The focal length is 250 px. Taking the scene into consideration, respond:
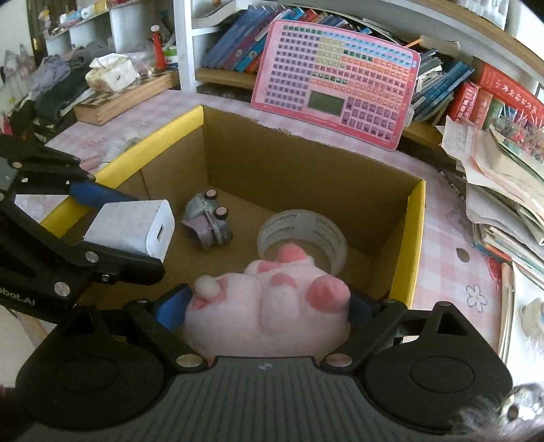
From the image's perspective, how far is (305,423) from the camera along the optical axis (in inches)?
1.40

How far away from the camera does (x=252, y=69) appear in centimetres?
55.6

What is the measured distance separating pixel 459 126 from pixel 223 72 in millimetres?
581

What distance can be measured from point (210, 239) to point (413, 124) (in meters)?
0.473

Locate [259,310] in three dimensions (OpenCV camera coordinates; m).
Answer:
(-0.002, 0.042, 0.122)

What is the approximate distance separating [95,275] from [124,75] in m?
0.637

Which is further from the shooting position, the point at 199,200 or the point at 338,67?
the point at 338,67

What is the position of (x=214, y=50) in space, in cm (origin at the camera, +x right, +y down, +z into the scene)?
(-13.0, -47.5, 55.7)

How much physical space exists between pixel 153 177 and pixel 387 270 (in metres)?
0.229

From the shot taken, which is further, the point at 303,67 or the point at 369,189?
the point at 303,67

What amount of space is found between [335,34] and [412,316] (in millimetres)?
521

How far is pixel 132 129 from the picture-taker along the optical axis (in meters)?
0.454

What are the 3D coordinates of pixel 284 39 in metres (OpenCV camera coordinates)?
(0.045, -0.389, 0.424)

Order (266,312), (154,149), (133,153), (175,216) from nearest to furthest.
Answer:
1. (266,312)
2. (133,153)
3. (154,149)
4. (175,216)

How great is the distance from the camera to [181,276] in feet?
0.805

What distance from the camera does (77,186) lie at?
0.140 m

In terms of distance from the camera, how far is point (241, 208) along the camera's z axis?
311 millimetres

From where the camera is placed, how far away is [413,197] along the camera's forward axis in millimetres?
184

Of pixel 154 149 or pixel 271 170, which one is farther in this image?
pixel 271 170

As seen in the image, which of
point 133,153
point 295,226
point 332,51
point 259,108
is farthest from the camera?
point 259,108

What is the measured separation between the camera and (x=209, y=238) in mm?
253

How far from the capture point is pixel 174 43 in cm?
60.8

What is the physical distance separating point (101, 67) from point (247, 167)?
564 millimetres
